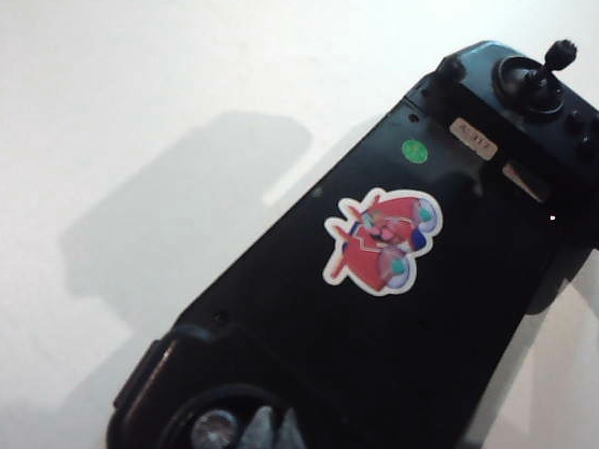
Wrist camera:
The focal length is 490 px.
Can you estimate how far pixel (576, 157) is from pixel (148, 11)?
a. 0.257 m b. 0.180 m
b
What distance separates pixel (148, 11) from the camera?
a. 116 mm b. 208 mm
b
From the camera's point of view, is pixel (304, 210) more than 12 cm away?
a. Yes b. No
a
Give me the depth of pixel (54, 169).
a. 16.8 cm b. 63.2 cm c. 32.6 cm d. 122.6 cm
a
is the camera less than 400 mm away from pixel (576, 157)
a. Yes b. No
a
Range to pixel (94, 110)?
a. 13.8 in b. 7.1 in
b
